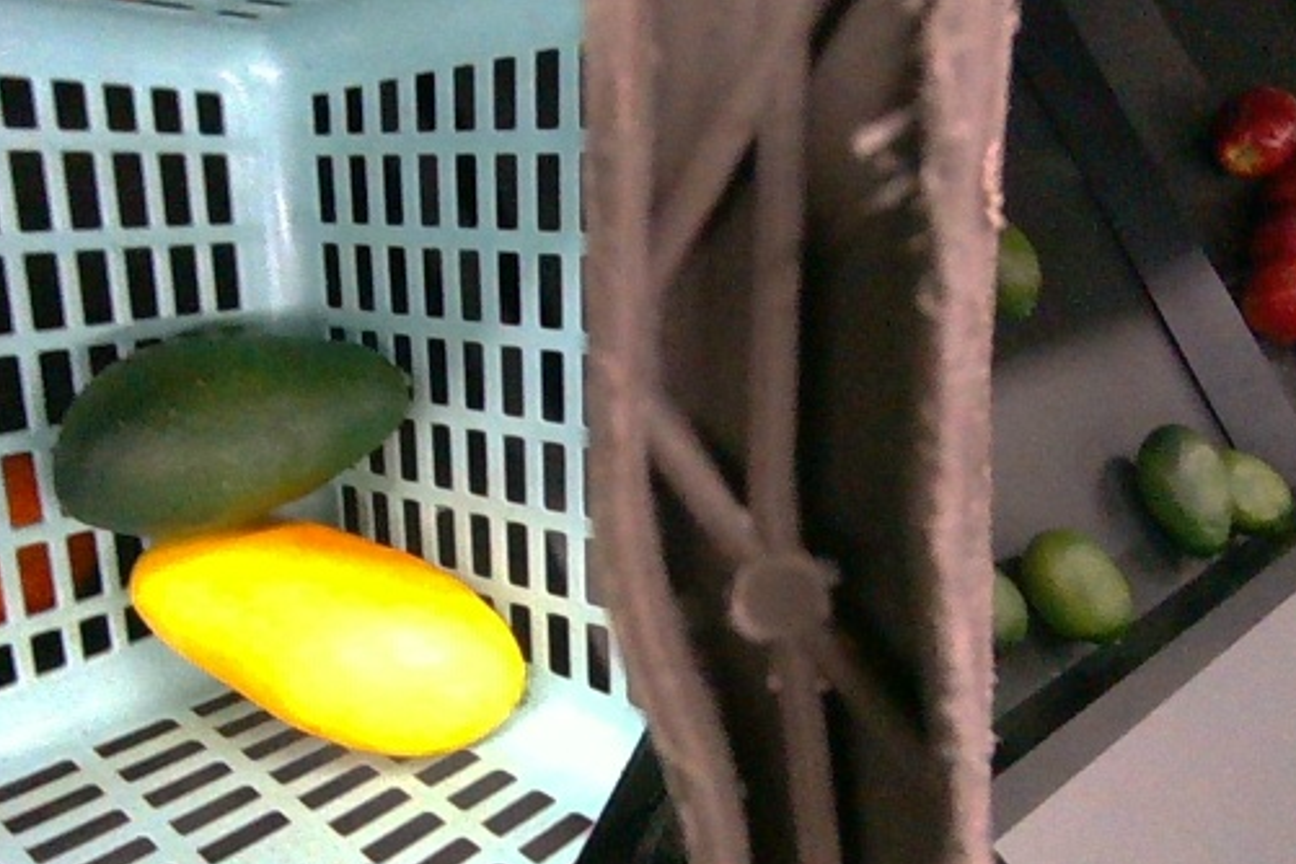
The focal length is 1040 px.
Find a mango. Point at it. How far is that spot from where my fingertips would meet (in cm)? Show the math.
Where the fingertips would meet: pixel (762, 681), depth ≈ 10.2 cm
Mango: pixel (329, 635), depth ≈ 27.8 cm
Forward = object depth - fingertip depth = 27.8 - 10.2 = 17.6 cm
Right of the fingertips ≈ -10.1 cm
Down from the fingertips ≈ 2.5 cm
Total distance = √(forward² + right² + down²) = √(17.6² + (-10.1)² + 2.5²) = 20.4 cm
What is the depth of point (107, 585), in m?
0.306
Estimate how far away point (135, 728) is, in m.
0.301
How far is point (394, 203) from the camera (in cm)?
30.1
